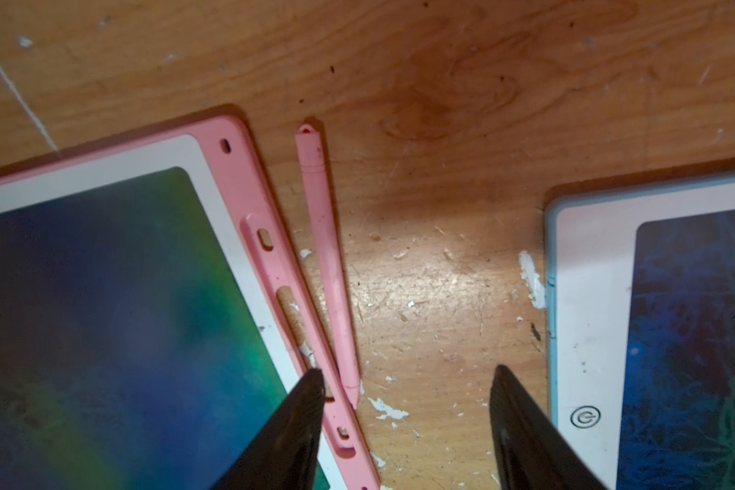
<question>how much to move the arm left or right and up or down so it lines up with the pink stylus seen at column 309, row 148
Give it in centimeters.</question>
<answer>left by 3.7; up by 5.8</answer>
<question>If the hand keeps moving straight where it points, how far until the fingertips are level with the pink stylus, in centimeters? Digits only.</question>
<answer>4.4</answer>
